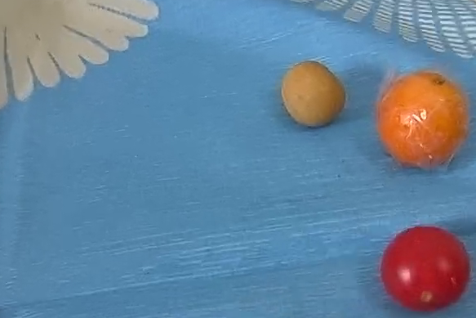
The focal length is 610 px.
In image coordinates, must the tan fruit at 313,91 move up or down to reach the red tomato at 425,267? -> down
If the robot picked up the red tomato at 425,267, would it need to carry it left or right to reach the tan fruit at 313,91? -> left
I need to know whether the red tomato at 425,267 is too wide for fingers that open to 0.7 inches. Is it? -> yes
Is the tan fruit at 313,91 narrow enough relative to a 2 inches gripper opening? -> yes
